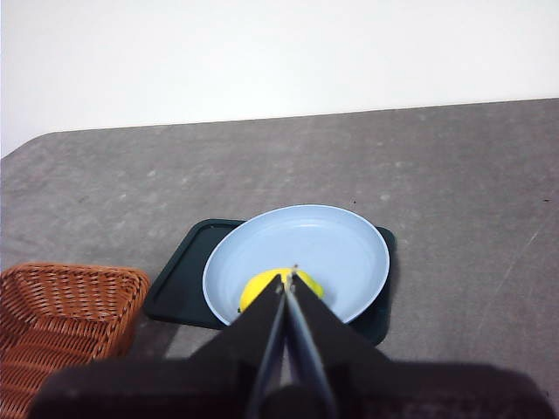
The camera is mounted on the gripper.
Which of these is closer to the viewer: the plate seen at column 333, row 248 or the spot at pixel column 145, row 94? The plate seen at column 333, row 248.
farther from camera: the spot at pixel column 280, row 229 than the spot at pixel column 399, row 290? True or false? True.
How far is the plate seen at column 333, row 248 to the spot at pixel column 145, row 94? 617 mm.
